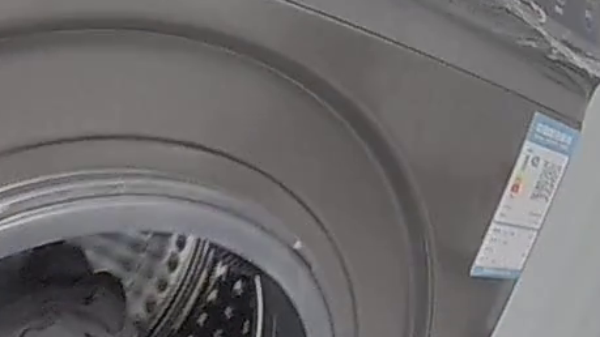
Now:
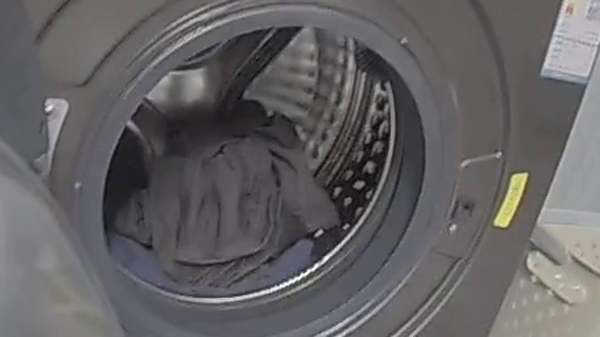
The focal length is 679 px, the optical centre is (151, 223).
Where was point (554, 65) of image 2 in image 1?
[487, 260]
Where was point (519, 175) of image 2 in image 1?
out of view
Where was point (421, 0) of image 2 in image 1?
[327, 180]
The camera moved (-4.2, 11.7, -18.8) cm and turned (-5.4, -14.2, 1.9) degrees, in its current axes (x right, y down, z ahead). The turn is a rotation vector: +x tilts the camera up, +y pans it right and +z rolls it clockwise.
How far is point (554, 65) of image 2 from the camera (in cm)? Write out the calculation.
Match in image 1: (487, 260)
Lens distortion: too large to triangulate
Depth by eye: about 53.7 cm
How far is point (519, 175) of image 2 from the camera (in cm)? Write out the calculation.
Match in image 1: out of view, so can't triangulate
Depth by eye: about 58.5 cm
